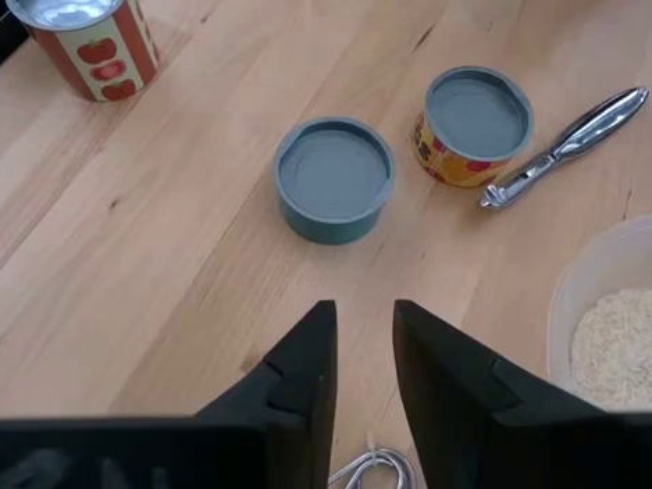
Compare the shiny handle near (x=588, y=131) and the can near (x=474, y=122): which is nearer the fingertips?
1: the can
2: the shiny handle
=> 1
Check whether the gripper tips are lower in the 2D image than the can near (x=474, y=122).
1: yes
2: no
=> 1
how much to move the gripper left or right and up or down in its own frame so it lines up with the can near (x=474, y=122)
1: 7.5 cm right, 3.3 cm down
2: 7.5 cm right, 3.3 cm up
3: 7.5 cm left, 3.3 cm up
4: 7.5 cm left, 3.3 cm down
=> 2
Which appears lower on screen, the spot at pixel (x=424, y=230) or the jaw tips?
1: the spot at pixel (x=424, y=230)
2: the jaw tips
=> 2
